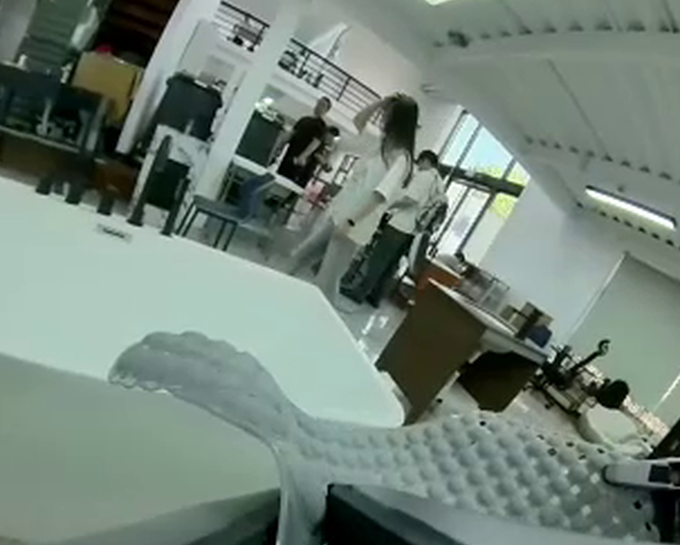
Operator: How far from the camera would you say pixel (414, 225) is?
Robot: 331.7 cm.
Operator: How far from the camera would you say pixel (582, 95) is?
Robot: 267.8 cm.
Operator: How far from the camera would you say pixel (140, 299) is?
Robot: 63.5 cm.
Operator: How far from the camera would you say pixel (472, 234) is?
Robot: 606.7 cm.
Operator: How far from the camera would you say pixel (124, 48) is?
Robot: 322.6 cm.
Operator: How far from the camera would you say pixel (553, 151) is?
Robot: 401.6 cm.
